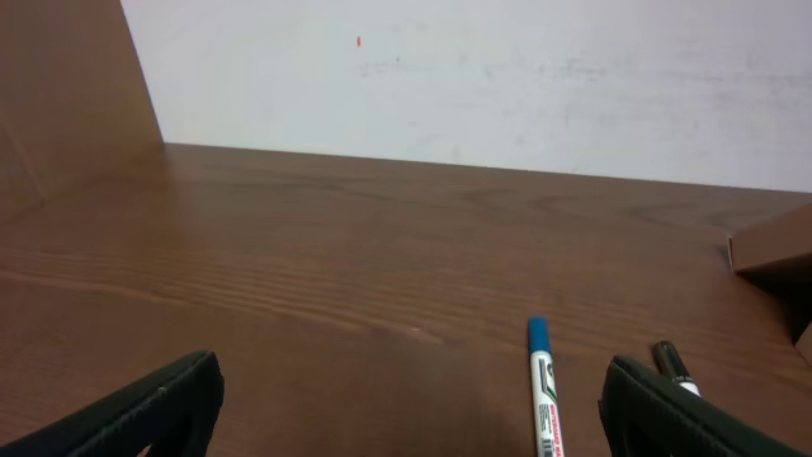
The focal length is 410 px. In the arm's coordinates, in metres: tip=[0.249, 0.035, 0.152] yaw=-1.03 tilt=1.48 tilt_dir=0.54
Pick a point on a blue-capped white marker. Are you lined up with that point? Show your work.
Blue-capped white marker: at (546, 399)
Spot straight below the gripper: below the image
Gap right in the image ≈ 0.090 m
Gap up in the image ≈ 0.103 m
Image right, in the arm's axes = (cos(yaw), sin(yaw)) = (cos(-1.03), sin(-1.03)) = (0.515, -0.857)
Image up, in the arm's axes = (-sin(yaw), cos(yaw)) = (0.857, 0.515)
Move = gap right × image right + gap up × image up = 0.090 × (0.515, -0.857) + 0.103 × (0.857, 0.515) = (0.135, -0.024) m
New position = tip + move = (0.249, 0.035) + (0.135, -0.024) = (0.384, 0.011) m
Length of the move = √(0.135² + (-0.024)²) = 0.137 m
Lined up (within 0.02 m)? 0.137 ≥ 0.02, so no
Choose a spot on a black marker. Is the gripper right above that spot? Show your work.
Black marker: at (666, 357)
Spot straight below the gripper: below the image
Gap right in the image ≈ 0.190 m
Gap up in the image ≈ 0.142 m
Image right, in the arm's axes = (cos(yaw), sin(yaw)) = (cos(-1.03), sin(-1.03)) = (0.515, -0.857)
Image up, in the arm's axes = (-sin(yaw), cos(yaw)) = (0.857, 0.515)
Move = gap right × image right + gap up × image up = 0.190 × (0.515, -0.857) + 0.142 × (0.857, 0.515) = (0.220, -0.090) m
New position = tip + move = (0.249, 0.035) + (0.220, -0.090) = (0.469, -0.055) m
Length of the move = √(0.220² + (-0.090)²) = 0.238 m
Lined up (within 0.02 m)? 0.238 ≥ 0.02, so no
